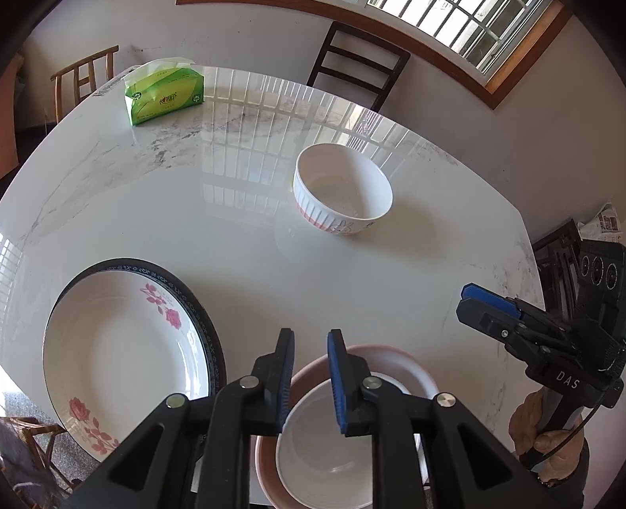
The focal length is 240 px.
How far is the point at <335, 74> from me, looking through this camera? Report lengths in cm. 80.3
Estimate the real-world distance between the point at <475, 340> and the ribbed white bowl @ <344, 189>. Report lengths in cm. 29.2
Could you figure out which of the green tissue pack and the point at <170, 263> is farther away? green tissue pack
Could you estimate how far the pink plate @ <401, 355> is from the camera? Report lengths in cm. 15.7
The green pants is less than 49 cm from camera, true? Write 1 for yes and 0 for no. green pants not found
